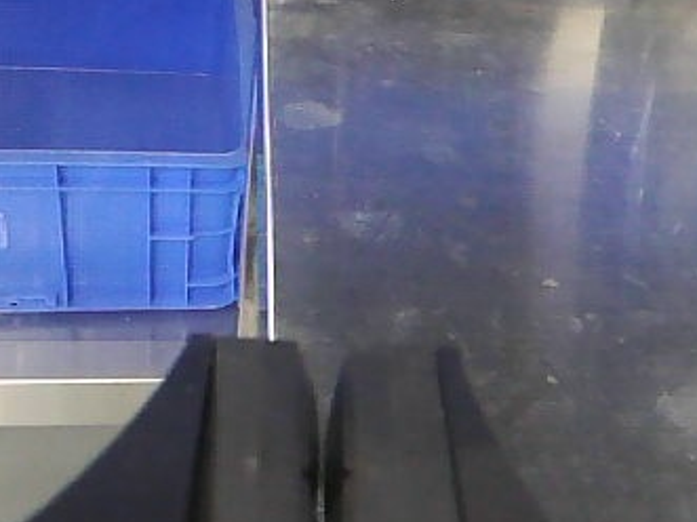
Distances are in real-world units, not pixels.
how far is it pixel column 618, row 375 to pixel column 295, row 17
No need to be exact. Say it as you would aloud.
eight inches
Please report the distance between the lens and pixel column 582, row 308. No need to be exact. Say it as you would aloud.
fourteen inches
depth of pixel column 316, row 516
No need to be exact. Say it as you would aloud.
four inches
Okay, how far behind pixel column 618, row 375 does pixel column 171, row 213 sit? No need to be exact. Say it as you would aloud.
sixteen inches
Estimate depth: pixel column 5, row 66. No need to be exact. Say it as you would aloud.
thirty-nine inches
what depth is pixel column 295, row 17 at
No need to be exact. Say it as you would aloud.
seventeen inches
